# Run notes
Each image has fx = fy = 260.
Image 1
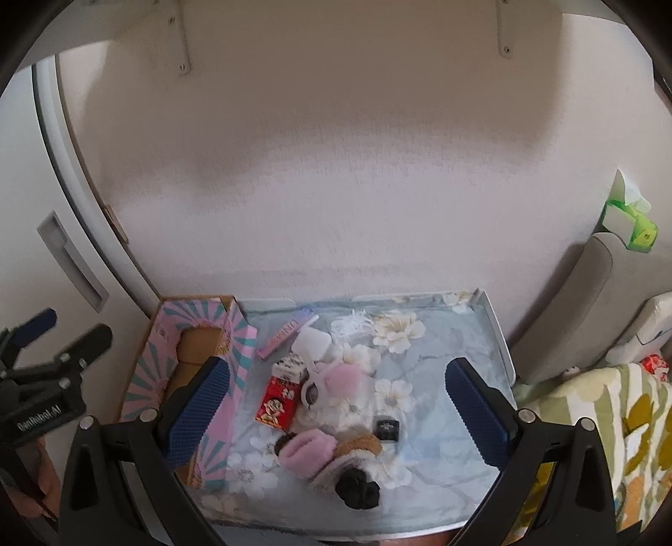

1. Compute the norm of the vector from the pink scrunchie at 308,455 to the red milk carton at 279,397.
11.0 centimeters
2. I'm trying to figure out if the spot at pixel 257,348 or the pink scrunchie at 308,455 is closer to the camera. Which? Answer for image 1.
the pink scrunchie at 308,455
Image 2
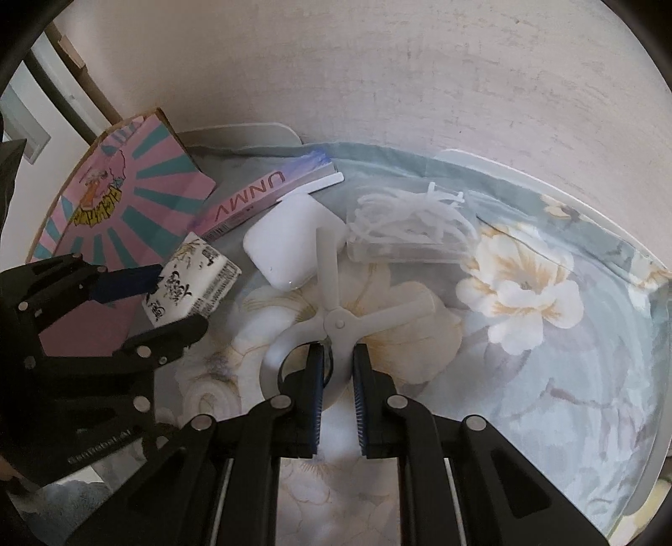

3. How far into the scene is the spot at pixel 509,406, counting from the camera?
12.4 centimeters
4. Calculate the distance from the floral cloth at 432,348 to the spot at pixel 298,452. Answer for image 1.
28.3 centimeters
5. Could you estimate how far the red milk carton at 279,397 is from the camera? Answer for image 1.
38.5 centimeters
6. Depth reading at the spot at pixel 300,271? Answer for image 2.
16.6 centimeters
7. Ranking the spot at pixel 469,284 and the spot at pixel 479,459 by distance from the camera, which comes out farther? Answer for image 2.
the spot at pixel 469,284
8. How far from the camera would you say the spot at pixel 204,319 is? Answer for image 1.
49.1 centimeters
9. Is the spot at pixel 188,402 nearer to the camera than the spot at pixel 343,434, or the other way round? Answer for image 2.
the spot at pixel 343,434
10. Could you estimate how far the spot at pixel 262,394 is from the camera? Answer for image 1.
40.1 centimeters
